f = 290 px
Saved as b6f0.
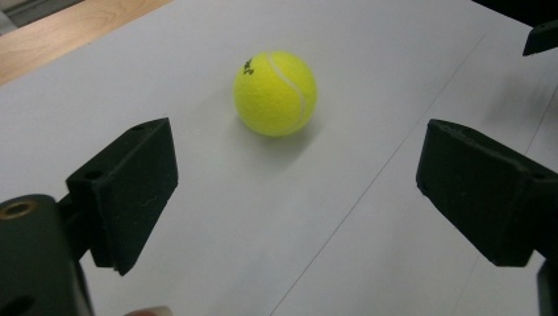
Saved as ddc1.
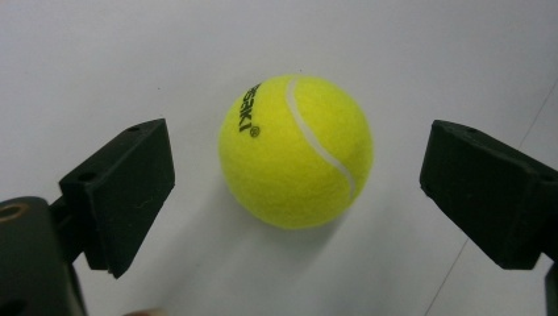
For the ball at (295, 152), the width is two inches.
